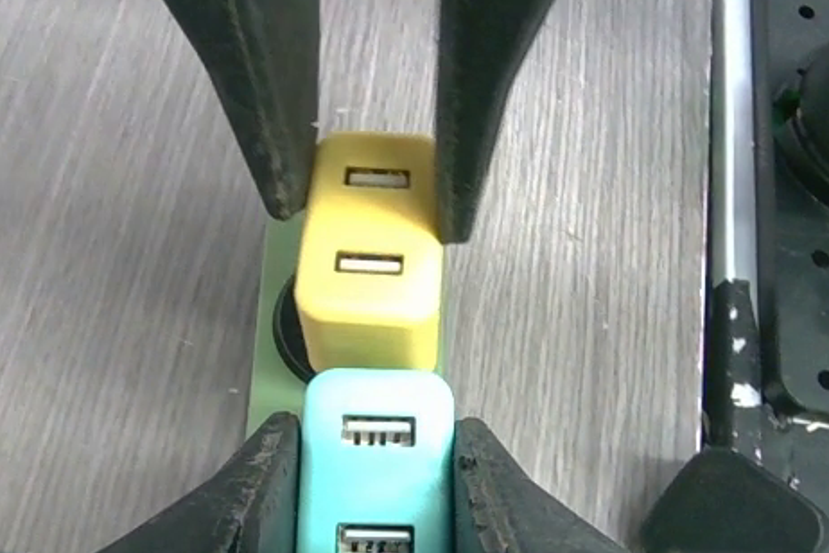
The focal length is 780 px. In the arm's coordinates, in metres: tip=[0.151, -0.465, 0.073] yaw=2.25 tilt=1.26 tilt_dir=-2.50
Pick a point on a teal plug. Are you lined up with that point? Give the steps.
Teal plug: pixel (375, 419)
Spot straight below the gripper: (371, 437)
Offset right in the image ≈ -0.001 m
Offset up in the image ≈ -0.002 m
Image right, in the arm's axes = (cos(yaw), sin(yaw)) = (cos(2.25), sin(2.25)) = (-0.628, 0.778)
Image up, in the arm's axes = (-sin(yaw), cos(yaw)) = (-0.778, -0.628)
Move = offset right × image right + offset up × image up = -0.001 × (-0.628, 0.778) + (-0.002) × (-0.778, -0.628) = (0.002, 0.000) m
Target = tip + move = (0.151, -0.465) + (0.002, 0.000) = (0.153, -0.465) m
Distance to move = √(0.002² + 0.000²) = 0.002 m
Lined up (within 0.02 m)? 0.002 < 0.02, so yes
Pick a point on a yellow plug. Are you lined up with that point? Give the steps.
Yellow plug: pixel (370, 248)
Spot straight below the gripper: (371, 437)
Offset right in the image ≈ -0.002 m
Offset up in the image ≈ 0.029 m
Image right, in the arm's axes = (cos(yaw), sin(yaw)) = (cos(2.25), sin(2.25)) = (-0.628, 0.778)
Image up, in the arm's axes = (-sin(yaw), cos(yaw)) = (-0.778, -0.628)
Move = offset right × image right + offset up × image up = -0.002 × (-0.628, 0.778) + 0.029 × (-0.778, -0.628) = (-0.021, -0.020) m
Target = tip + move = (0.151, -0.465) + (-0.021, -0.020) = (0.130, -0.485) m
Distance to move = √((-0.021)² + (-0.020)²) = 0.029 m
Lined up (within 0.02 m)? 0.029 ≥ 0.02, so no
